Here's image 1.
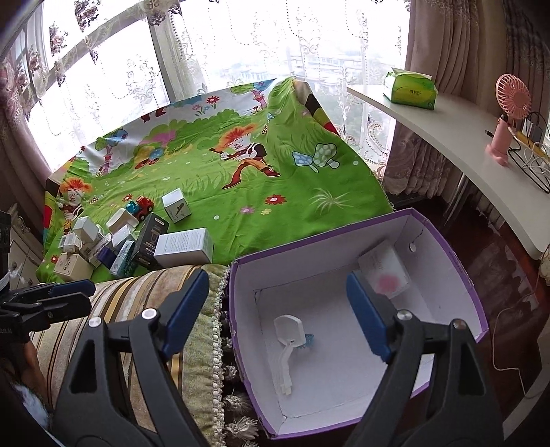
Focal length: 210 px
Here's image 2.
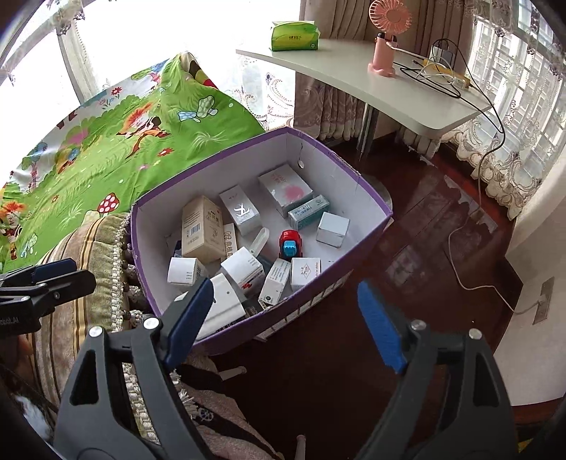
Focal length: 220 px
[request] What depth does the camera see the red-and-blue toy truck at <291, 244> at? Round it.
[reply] It's roughly 0.31 meters from the lens.
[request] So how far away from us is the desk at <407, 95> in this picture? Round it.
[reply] That's 0.29 meters.
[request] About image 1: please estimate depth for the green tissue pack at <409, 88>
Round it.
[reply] About 0.38 meters from the camera.
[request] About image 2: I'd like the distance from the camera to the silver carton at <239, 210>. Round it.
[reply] The depth is 0.36 meters.
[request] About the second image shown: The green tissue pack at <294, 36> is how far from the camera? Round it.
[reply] Close to 0.43 meters.
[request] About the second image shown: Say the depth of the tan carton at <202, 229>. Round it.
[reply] Its depth is about 0.31 meters.
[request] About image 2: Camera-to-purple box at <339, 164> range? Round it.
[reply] It's about 0.31 meters away.
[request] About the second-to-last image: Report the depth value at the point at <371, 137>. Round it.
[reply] The camera is 0.90 meters from the point at <371, 137>.
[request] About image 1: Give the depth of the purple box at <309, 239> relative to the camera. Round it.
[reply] Looks like 0.29 meters.
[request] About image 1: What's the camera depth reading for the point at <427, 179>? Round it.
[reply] The camera is 0.92 meters from the point at <427, 179>.
